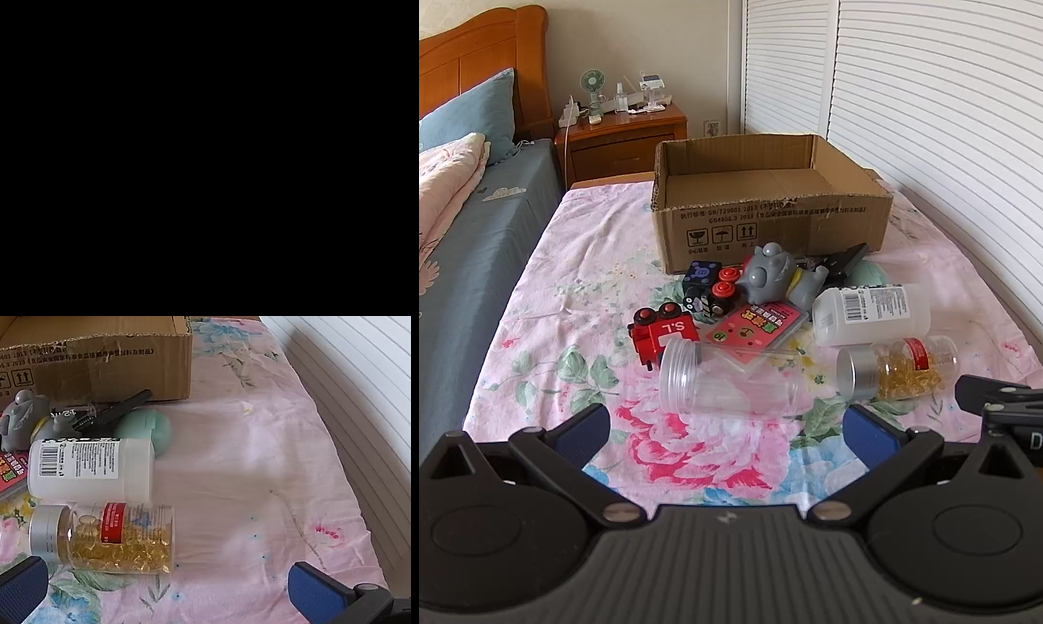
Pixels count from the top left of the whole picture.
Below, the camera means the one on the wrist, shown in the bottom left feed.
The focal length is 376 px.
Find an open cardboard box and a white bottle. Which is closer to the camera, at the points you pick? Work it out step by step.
Open cardboard box: pixel (76, 367), depth ≈ 33.2 cm
White bottle: pixel (91, 472), depth ≈ 23.5 cm
Depths: 23.5 < 33.2
Answer: white bottle
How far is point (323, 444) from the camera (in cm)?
34.0
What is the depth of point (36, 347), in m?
0.312
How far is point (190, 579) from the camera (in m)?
0.242
